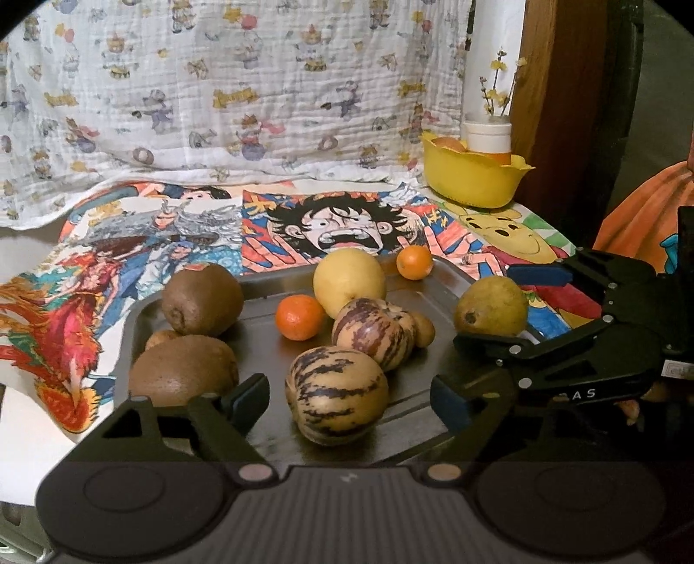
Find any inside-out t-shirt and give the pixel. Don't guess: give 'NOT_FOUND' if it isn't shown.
NOT_FOUND
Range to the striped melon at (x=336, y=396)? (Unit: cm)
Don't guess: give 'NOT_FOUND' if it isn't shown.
Somewhere near 13.7 centimetres.
